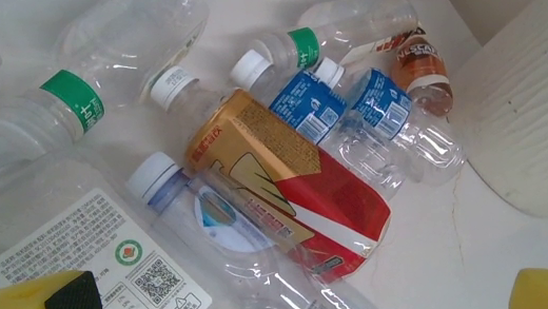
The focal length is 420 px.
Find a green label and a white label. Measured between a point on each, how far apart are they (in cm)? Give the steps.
Green label: at (65, 84), depth ≈ 23.6 cm
White label: at (224, 224), depth ≈ 28.6 cm
Gap in the image plane ≈ 12.2 cm
Depth gap = 28.6 - 23.6 = 5.0 cm
Straight-line distance = sqrt(gap in the image plane^2 + depth gap^2) = sqrt(12.2^2 + 5.0^2) = 13.2 cm
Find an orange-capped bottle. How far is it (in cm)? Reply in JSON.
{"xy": [418, 69], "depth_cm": 43.1}
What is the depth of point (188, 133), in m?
0.277
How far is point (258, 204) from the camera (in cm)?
26.7
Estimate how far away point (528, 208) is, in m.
0.454
